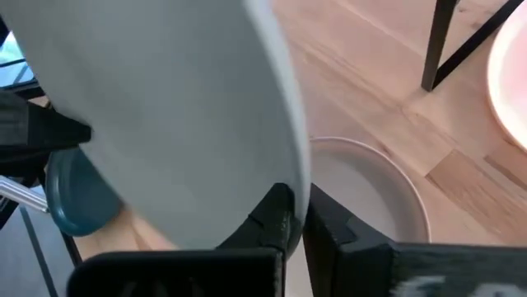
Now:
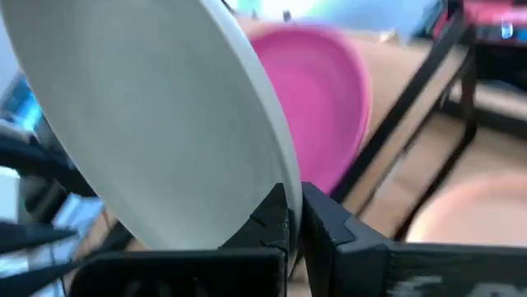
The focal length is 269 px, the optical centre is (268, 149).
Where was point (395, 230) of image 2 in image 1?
[475, 33]
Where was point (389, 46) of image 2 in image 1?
out of view
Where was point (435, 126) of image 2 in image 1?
out of view
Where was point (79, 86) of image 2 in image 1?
out of view
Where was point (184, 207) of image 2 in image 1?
out of view
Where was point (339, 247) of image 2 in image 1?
on the gripper
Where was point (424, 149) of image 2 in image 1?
out of view
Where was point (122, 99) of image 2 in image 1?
out of view
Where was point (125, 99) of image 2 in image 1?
out of view
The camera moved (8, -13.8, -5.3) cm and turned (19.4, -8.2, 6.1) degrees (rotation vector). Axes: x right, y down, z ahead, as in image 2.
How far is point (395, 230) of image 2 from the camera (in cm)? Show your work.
Same point in image 1: (475, 33)
Lens distortion: small
Corrected for the turn = (475, 33) rotated by (-19.4, 8.2, -6.1) degrees = (508, 100)
Parallax in y = 100 − 230 = -130 px
Pixels from centre = 100 − 149 = -49 px
Depth = (focal length × move down − pixels from centre × move ahead) / parallax = (269 × (-13.8) − (-49) × (-5.3)) / (-130) = (-3712.2 − 259.7) / (-130) = -3971.9 / (-130) = 30.6 cm
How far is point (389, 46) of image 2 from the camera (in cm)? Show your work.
Same point in image 1: out of view, so can't triangulate
Depth ≈ 22.1 cm
